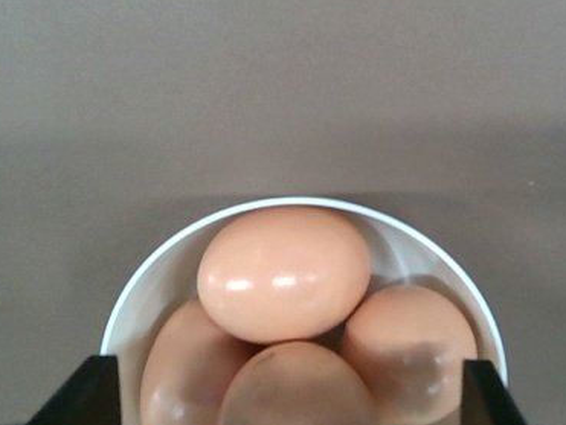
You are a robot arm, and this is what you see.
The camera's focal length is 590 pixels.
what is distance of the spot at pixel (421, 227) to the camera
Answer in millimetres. 205 millimetres
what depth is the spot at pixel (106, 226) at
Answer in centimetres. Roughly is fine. 22 centimetres
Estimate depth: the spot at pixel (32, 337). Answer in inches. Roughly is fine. 9 inches
